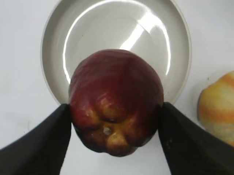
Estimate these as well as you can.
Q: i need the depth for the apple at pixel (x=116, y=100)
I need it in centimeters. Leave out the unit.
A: 9.8
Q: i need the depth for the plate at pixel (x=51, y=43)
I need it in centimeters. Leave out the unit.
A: 26.6
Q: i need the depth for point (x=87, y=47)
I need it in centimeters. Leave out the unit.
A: 25.1
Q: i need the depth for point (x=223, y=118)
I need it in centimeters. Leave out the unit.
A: 19.7
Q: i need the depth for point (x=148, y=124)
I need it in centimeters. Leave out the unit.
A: 10.6
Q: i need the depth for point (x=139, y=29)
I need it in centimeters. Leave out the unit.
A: 23.7
